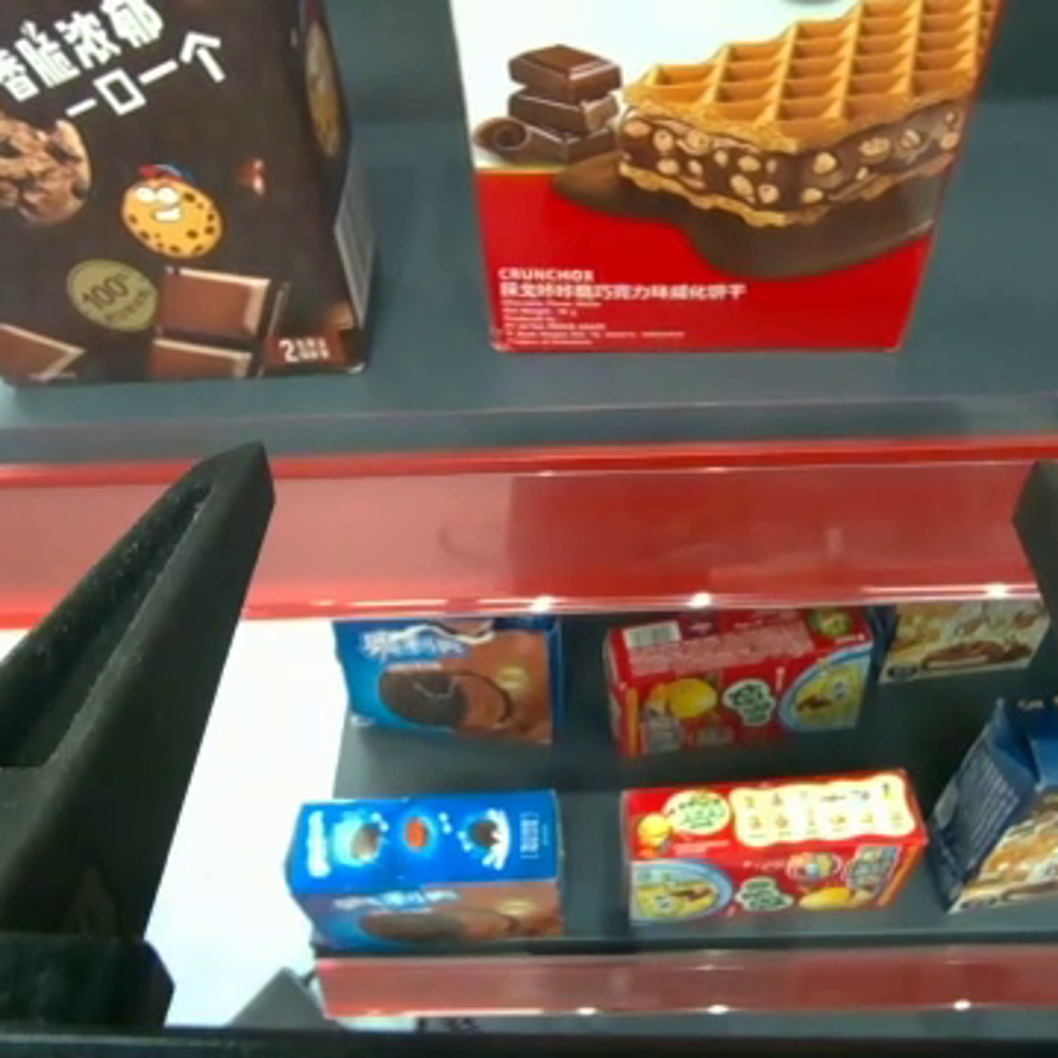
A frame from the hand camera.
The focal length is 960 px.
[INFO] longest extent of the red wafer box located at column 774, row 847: 14.4 cm.
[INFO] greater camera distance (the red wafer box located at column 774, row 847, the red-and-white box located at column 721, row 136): The red wafer box.
